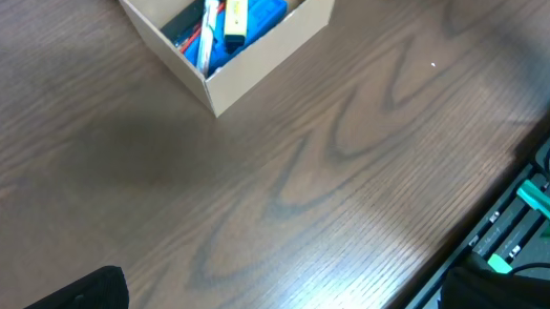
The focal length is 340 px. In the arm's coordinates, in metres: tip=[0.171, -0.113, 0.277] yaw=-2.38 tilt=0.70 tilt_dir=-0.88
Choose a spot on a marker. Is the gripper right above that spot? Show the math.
Marker: at (205, 44)
Where the gripper would land: (265, 259)
Offset right in the picture ≈ -0.072 m
Offset up in the picture ≈ 0.236 m
Picture right, in the arm's axes = (cos(yaw), sin(yaw)) = (cos(-2.38), sin(-2.38)) = (-0.724, -0.690)
Picture up, in the arm's axes = (-sin(yaw), cos(yaw)) = (0.690, -0.724)
Move = offset right * picture right + offset up * picture up = -0.072 * (-0.724, -0.690) + 0.236 * (0.690, -0.724) = (0.215, -0.121) m
Goal = tip + move = (0.171, -0.113) + (0.215, -0.121) = (0.386, -0.234) m
Distance to move = sqrt(0.215^2 + (-0.121)^2) = 0.247 m
Lined up (within 0.02 m)? 0.247 >= 0.02, so no
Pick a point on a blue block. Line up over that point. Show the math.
Blue block: at (268, 6)
Where the gripper would land: (265, 259)
Offset right in the picture ≈ -0.001 m
Offset up in the picture ≈ 0.298 m
Picture right, in the arm's axes = (cos(yaw), sin(yaw)) = (cos(-2.38), sin(-2.38)) = (-0.724, -0.690)
Picture up, in the arm's axes = (-sin(yaw), cos(yaw)) = (0.690, -0.724)
Move = offset right * picture right + offset up * picture up = -0.001 * (-0.724, -0.690) + 0.298 * (0.690, -0.724) = (0.206, -0.215) m
Goal = tip + move = (0.171, -0.113) + (0.206, -0.215) = (0.377, -0.328) m
Distance to move = sqrt(0.206^2 + (-0.215)^2) = 0.298 m
Lined up already (within 0.02 m)? 0.298 >= 0.02, so no
